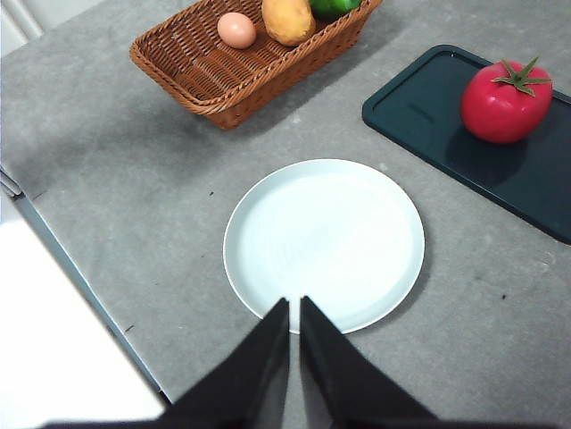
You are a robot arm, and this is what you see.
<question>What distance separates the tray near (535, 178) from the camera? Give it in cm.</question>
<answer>39.0</answer>
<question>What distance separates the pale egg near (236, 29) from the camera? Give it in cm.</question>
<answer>52.9</answer>
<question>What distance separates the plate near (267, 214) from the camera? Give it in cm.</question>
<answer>41.3</answer>
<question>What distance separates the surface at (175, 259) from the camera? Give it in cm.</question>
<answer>40.5</answer>
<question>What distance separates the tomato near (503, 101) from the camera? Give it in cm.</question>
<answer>37.1</answer>
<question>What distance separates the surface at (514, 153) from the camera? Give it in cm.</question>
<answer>41.0</answer>
